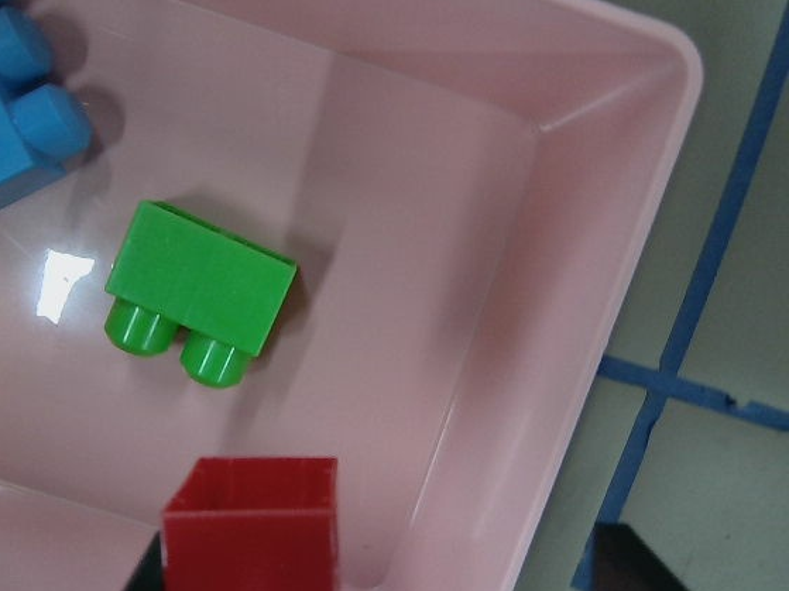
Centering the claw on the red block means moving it 28 mm left and 22 mm up.
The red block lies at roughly 120 mm from the camera.
